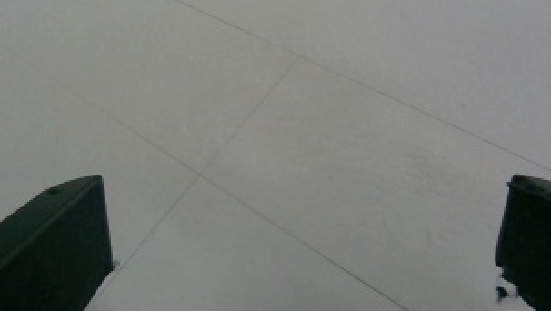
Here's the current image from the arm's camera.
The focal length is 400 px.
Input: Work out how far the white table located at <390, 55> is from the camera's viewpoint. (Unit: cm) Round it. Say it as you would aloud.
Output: Twenty-three centimetres
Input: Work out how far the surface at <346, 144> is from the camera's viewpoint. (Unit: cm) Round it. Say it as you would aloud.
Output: Twenty centimetres
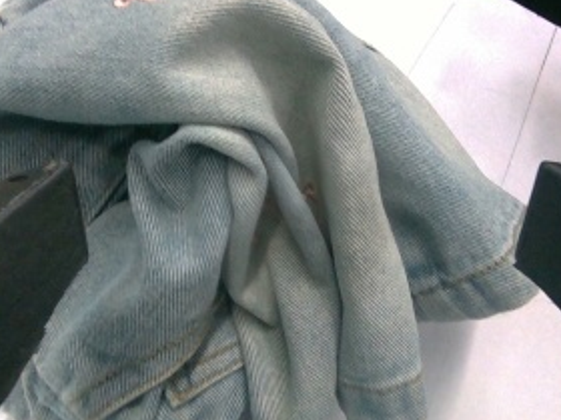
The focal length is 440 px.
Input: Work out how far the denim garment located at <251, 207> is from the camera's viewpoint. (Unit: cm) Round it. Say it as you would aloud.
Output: Eleven centimetres
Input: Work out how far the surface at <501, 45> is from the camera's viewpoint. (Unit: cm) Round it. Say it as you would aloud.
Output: Thirty-seven centimetres
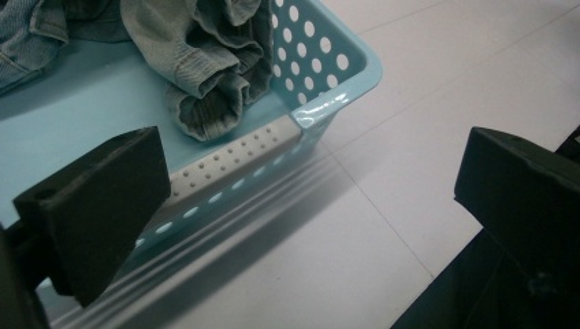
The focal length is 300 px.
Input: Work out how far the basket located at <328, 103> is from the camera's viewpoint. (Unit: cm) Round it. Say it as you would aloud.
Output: Thirteen centimetres
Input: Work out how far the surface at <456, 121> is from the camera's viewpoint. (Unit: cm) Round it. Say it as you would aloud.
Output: Twenty-six centimetres
